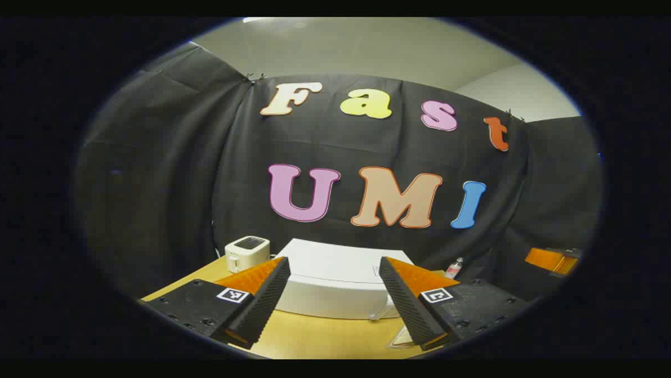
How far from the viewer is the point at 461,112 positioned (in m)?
0.608

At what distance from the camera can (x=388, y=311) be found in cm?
32.5

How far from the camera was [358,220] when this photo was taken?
0.695 meters

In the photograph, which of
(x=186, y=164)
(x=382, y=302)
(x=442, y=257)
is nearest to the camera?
(x=382, y=302)

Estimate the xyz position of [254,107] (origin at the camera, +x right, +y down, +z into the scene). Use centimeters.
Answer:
(-43.4, -50.0, 79.4)

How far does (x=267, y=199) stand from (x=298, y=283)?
0.517 meters

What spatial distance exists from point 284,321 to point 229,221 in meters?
0.622

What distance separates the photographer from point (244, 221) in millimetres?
766

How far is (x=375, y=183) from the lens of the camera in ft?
2.300

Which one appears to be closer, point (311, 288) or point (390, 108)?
point (311, 288)

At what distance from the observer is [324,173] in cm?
72.2

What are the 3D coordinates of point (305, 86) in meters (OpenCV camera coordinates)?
(-0.152, -0.591, 0.757)

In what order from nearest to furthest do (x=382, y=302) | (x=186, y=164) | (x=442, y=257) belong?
(x=382, y=302) → (x=186, y=164) → (x=442, y=257)

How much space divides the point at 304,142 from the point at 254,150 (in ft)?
0.868

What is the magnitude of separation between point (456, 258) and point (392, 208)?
45.5 centimetres

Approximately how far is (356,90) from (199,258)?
4.172ft

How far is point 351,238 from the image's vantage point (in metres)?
0.703

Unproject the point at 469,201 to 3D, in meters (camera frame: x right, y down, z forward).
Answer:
(0.599, 0.059, 0.629)

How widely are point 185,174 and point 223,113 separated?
39.1 centimetres

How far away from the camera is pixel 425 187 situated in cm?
69.3

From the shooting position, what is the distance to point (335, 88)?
0.749 m

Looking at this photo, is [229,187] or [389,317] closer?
[389,317]

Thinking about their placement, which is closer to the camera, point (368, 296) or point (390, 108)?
point (368, 296)
